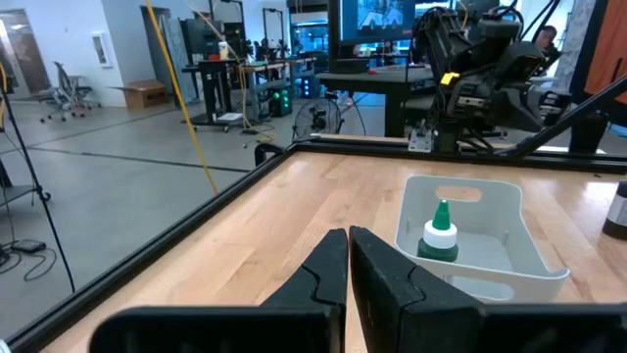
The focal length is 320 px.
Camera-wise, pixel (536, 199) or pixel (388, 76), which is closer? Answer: Pixel (536, 199).
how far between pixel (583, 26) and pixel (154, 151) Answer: 4.76 m.
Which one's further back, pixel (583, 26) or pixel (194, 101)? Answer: Pixel (194, 101).
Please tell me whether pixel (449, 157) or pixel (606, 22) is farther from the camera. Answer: Pixel (606, 22).
